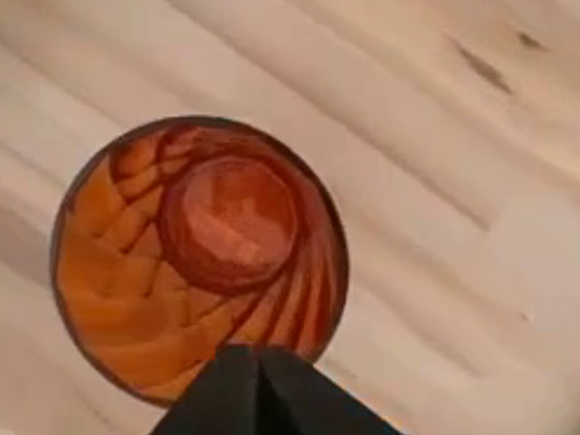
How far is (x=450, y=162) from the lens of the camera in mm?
328

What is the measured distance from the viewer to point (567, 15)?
0.319m

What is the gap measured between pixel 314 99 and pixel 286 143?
0.072 feet

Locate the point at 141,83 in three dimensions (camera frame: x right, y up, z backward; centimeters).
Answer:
(-6.5, 5.9, -32.6)

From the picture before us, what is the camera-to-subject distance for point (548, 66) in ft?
1.055

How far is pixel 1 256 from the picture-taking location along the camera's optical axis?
337 mm

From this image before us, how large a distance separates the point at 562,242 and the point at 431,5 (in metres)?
0.112

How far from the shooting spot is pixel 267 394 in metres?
0.087

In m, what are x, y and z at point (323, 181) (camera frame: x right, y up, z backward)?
(0.013, 0.015, -0.330)

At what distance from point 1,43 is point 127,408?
0.581ft

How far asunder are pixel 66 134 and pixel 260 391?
26.6cm

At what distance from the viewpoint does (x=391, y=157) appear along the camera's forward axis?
32.8 centimetres

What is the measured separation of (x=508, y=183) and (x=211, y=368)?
0.257m

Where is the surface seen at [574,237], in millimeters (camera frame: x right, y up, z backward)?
(116, -9, -330)

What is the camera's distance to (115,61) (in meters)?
0.325

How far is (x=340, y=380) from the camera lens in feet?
1.120

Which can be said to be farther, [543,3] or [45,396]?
[45,396]

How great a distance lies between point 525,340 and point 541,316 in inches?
0.48

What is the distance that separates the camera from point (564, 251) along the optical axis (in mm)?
331
